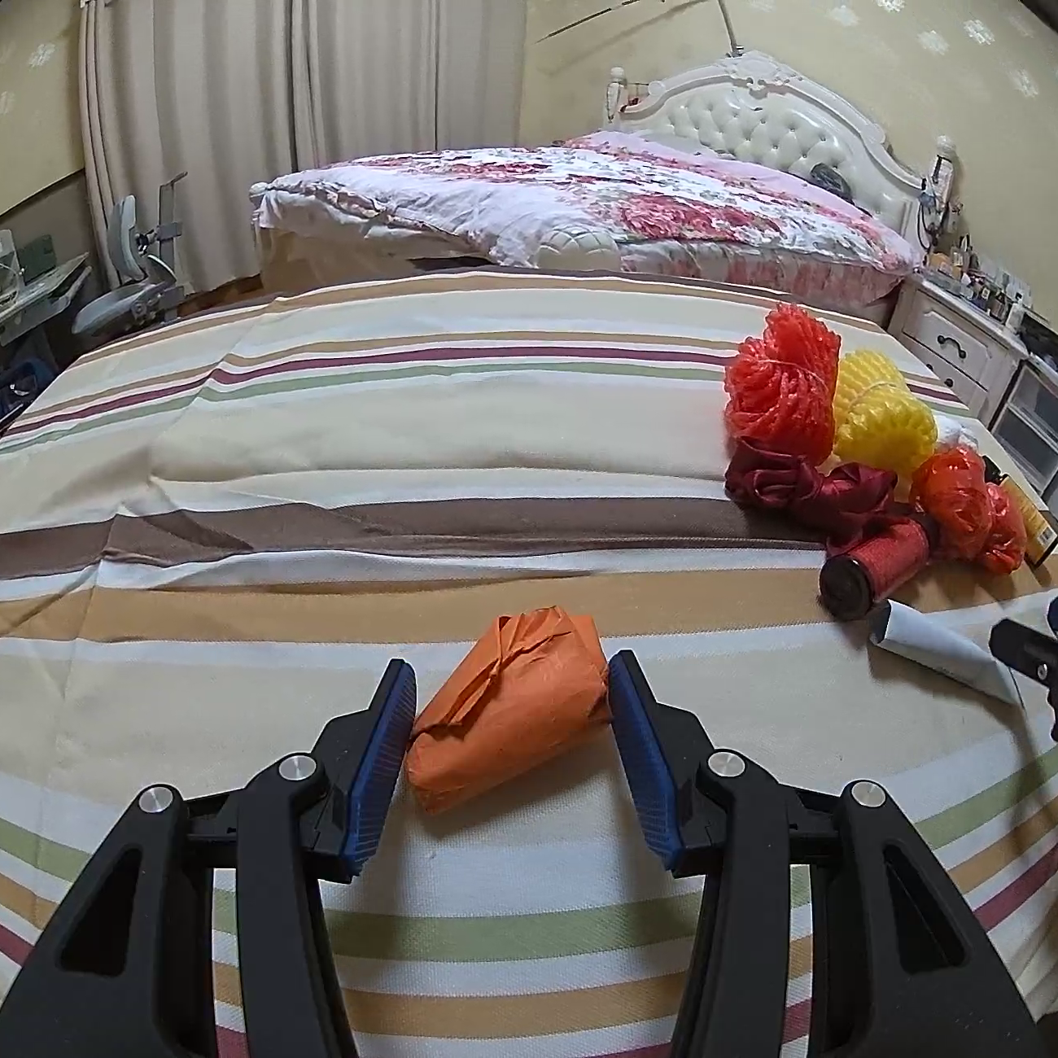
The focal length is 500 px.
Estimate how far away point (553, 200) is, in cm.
53.3
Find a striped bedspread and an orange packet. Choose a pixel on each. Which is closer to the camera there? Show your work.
Striped bedspread: pixel (357, 422), depth ≈ 21.1 cm
Orange packet: pixel (512, 705), depth ≈ 10.6 cm
Compare the depths: 10.6 < 21.1
Closer to the camera: orange packet
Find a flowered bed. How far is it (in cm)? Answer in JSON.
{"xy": [585, 194], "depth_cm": 56.9}
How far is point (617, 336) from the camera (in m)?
0.275
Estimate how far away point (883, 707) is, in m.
0.123
